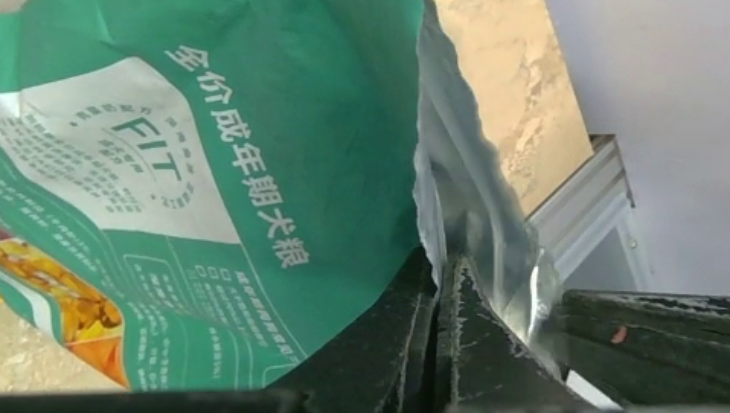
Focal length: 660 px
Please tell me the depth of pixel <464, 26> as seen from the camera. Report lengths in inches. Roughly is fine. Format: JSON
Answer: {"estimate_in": 23}
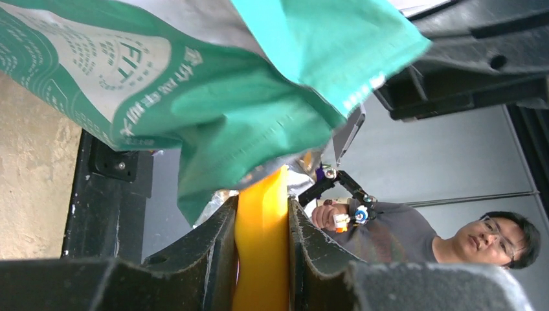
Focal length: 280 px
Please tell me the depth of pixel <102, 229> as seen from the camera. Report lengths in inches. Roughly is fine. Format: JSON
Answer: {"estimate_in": 13}
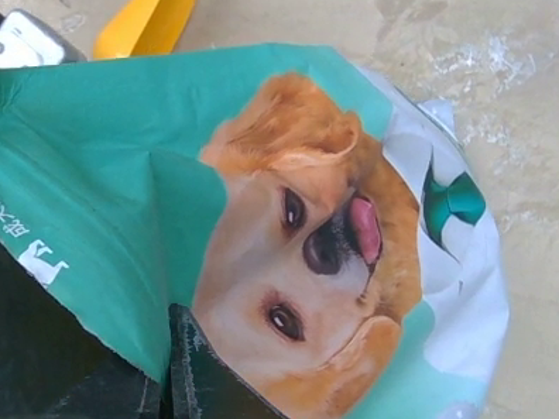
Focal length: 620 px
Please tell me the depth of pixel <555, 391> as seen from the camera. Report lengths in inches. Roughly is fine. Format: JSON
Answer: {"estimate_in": 18}
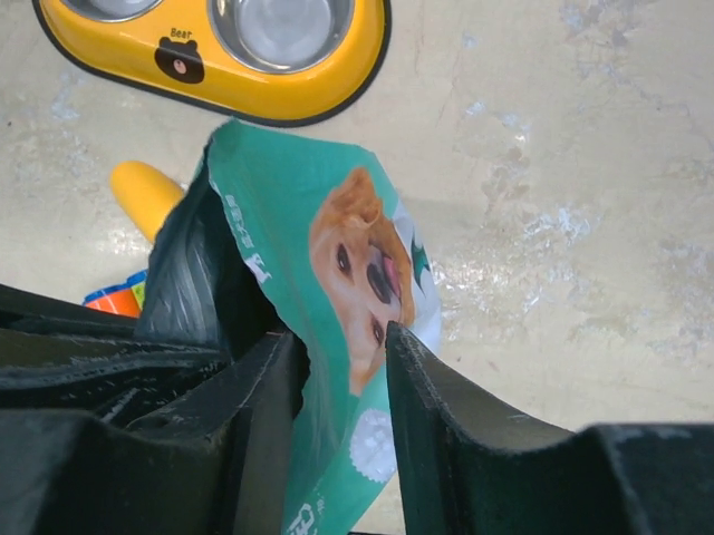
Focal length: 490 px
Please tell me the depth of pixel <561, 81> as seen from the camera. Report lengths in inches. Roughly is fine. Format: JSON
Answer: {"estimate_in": 20}
